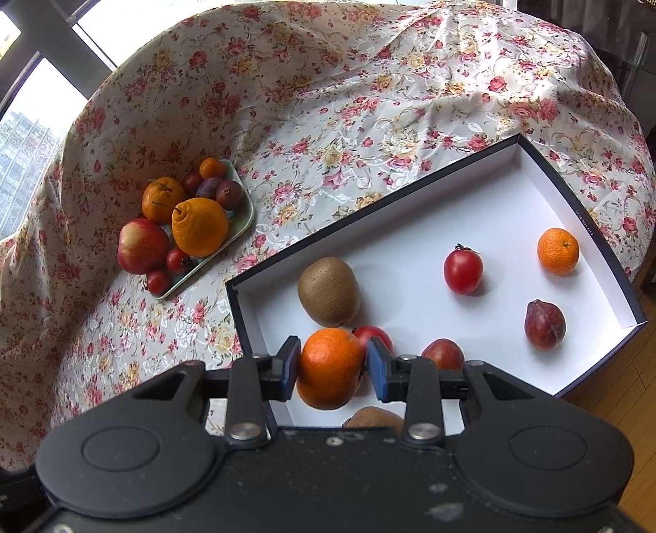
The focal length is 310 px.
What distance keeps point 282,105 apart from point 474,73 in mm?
280

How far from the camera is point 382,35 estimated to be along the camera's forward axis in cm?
38.8

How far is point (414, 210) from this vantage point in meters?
0.283

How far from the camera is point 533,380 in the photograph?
0.205 meters

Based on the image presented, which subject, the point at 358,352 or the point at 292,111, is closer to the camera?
the point at 358,352

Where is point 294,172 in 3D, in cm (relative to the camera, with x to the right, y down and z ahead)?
(-5.1, -11.9, 36.0)

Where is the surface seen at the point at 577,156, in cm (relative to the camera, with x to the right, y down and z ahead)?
(28.0, -13.1, 25.5)

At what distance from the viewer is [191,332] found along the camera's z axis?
12.79 inches

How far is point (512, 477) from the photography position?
0.038 meters

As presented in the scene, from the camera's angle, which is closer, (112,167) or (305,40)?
(112,167)

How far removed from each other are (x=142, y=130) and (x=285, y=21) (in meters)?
0.261

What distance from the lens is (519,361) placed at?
0.705ft

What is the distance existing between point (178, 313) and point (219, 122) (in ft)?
0.868

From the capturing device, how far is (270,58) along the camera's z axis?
14.10 inches

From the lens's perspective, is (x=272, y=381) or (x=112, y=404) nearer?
(x=112, y=404)

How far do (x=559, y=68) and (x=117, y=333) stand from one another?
694 millimetres

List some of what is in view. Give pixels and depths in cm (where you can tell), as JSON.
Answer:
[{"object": "black box", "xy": [607, 263]}, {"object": "kiwi", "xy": [328, 291], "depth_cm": 24.2}, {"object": "cherry tomato", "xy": [372, 331]}]

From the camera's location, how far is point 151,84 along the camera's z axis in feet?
0.975
